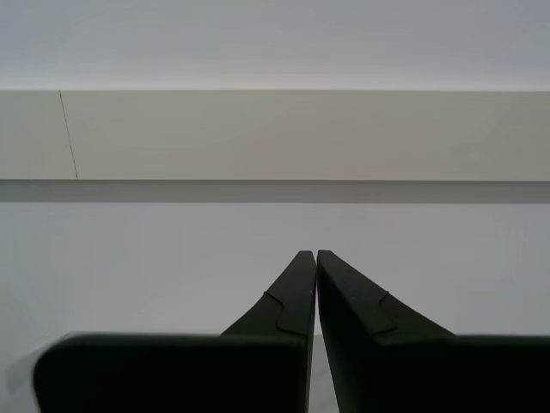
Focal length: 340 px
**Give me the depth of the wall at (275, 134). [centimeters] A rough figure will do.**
46 cm

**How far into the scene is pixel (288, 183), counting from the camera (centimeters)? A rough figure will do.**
52 cm

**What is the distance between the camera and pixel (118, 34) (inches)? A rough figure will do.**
17 in

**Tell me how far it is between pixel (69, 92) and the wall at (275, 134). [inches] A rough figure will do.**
11 in

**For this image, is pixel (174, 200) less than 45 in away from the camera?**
yes

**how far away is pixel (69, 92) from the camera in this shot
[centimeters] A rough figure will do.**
43 cm

